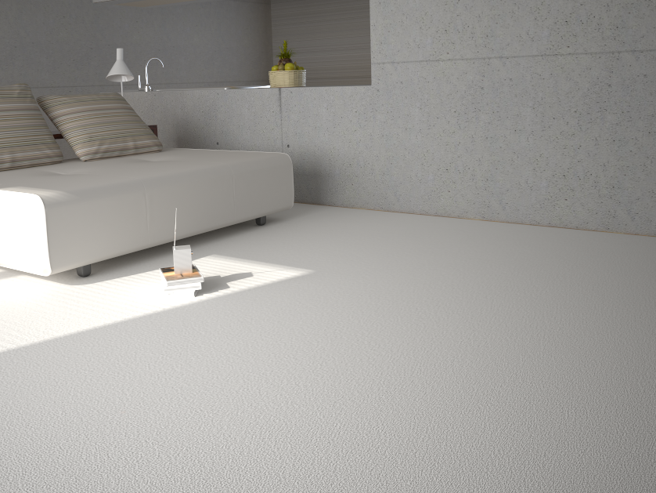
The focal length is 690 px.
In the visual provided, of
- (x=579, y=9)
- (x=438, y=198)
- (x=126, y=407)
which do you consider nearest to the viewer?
(x=126, y=407)

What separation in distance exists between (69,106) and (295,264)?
2.47 m

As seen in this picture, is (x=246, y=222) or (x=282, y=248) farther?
(x=246, y=222)

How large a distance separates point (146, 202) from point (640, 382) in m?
2.85

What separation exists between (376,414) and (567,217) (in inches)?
119

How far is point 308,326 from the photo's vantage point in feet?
10.1

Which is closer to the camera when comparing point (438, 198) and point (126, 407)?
point (126, 407)

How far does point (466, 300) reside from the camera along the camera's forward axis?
3.36 m

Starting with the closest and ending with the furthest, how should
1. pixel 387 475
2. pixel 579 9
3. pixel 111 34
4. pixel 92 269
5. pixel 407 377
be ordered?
1. pixel 387 475
2. pixel 407 377
3. pixel 92 269
4. pixel 579 9
5. pixel 111 34

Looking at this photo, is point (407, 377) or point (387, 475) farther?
point (407, 377)

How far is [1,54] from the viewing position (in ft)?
24.0

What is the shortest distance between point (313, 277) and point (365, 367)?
1227 mm

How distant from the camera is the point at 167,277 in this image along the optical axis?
3567 millimetres

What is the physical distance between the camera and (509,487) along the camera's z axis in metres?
1.88

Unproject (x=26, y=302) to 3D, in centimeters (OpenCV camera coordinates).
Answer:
(-153, 28, 355)

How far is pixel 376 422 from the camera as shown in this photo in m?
2.24

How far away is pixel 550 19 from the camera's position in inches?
179

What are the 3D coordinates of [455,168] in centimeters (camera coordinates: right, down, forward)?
(96, -58, 520)

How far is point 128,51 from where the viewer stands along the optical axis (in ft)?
28.5

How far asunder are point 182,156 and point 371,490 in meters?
3.88

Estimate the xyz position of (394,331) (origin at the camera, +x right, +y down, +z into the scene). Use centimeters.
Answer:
(28, 36, 299)

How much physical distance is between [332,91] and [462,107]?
46.1 inches

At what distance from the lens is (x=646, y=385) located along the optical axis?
7.98 ft
